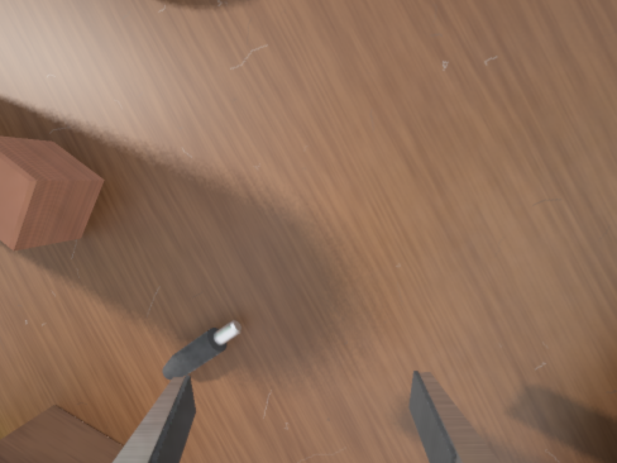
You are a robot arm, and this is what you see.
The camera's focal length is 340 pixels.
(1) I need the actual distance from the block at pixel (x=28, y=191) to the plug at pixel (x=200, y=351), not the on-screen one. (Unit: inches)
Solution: 3.1 in
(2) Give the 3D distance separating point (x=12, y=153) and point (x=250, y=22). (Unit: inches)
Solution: 3.7 in
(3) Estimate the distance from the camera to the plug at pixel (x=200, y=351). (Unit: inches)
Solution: 5.0 in
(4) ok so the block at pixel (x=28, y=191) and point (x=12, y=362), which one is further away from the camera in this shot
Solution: point (x=12, y=362)
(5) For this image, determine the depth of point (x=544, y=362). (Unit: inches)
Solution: 4.2 in
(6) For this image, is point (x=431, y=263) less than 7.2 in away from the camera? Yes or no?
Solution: yes
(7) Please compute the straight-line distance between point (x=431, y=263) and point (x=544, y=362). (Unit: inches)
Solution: 1.7 in
